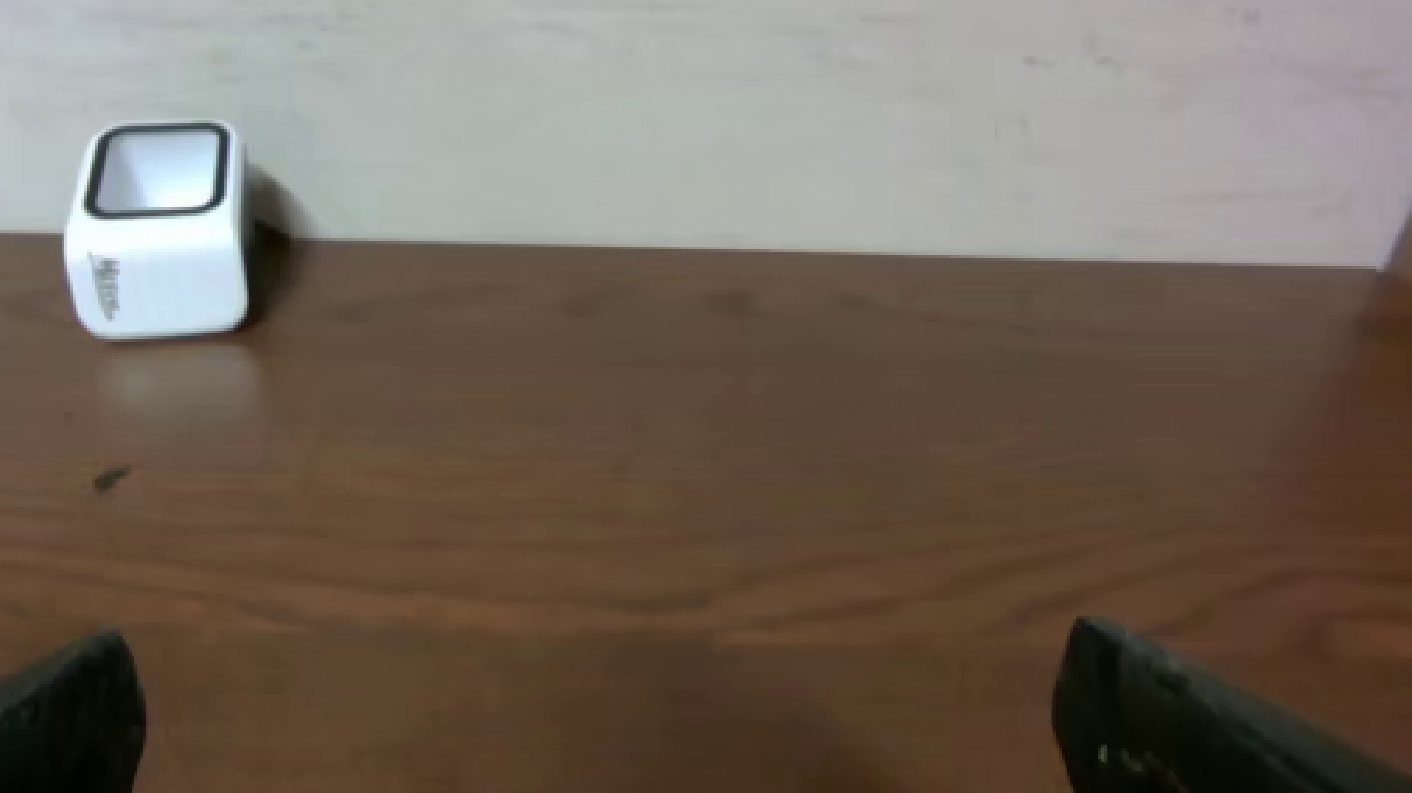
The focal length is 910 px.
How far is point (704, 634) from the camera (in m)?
0.317
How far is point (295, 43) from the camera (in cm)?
55.1
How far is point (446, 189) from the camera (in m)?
0.597
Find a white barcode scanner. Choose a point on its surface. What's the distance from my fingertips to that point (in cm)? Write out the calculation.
Where the fingertips would meet: at (580, 708), depth ~ 9.5 cm
White barcode scanner: at (158, 214), depth ~ 47.5 cm
Ahead = object depth - fingertip depth = 47.5 - 9.5 = 38.0 cm
Right of the fingertips ~ -22.3 cm
Down from the fingertips ~ -11.9 cm
Distance = sqrt(ahead**2 + right**2 + down**2) = sqrt(38.0**2 + (-22.3)**2 + (-11.9)**2) = 45.6 cm
